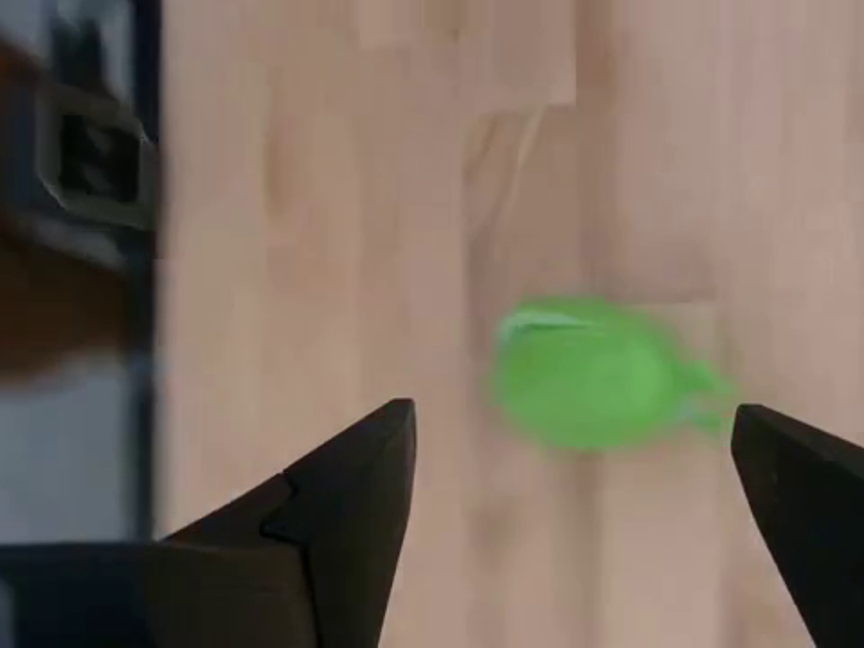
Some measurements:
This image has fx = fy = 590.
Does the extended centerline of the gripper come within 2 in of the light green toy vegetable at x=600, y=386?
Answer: yes
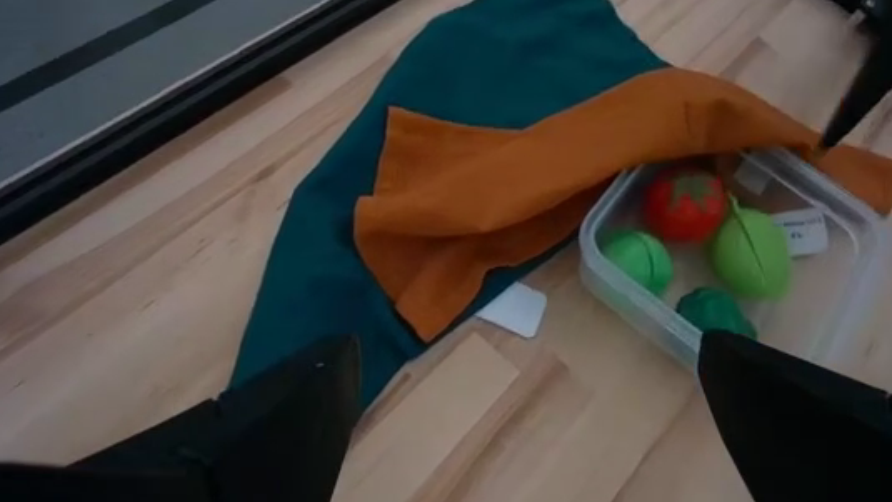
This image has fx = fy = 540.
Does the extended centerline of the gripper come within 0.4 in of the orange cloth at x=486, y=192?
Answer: no
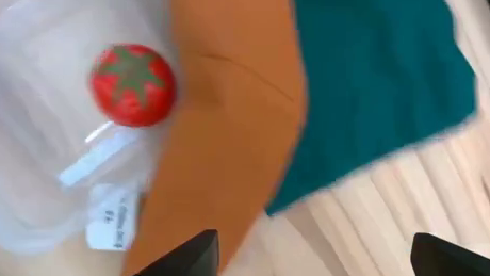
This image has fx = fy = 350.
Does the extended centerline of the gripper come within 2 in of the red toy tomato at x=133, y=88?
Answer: no
